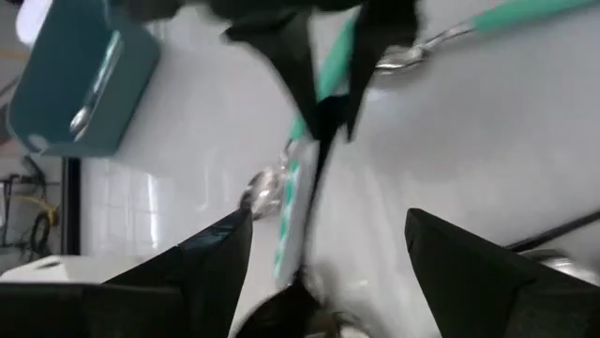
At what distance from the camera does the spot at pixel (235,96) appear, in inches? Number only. 12.2
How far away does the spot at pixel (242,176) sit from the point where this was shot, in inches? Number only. 11.4
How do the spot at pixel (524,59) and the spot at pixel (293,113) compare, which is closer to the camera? spot at pixel (524,59)
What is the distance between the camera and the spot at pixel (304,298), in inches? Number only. 8.6
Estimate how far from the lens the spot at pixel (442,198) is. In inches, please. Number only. 8.0
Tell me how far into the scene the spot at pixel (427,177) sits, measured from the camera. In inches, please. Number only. 8.2
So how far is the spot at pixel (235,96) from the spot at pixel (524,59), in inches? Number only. 9.4
